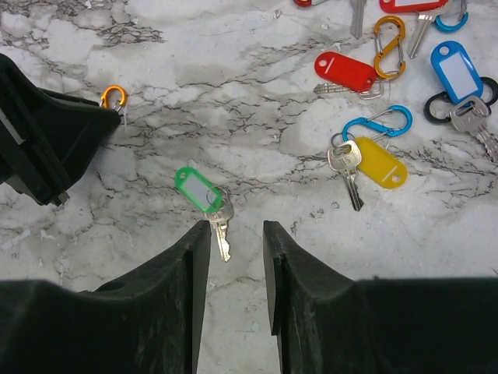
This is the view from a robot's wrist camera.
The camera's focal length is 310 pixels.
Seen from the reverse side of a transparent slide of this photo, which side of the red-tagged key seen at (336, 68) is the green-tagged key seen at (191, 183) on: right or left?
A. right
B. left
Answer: A
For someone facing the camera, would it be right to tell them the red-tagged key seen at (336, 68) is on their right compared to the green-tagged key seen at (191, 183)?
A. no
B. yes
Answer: A
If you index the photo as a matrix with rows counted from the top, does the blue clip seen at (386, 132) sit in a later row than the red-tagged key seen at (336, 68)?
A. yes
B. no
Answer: A
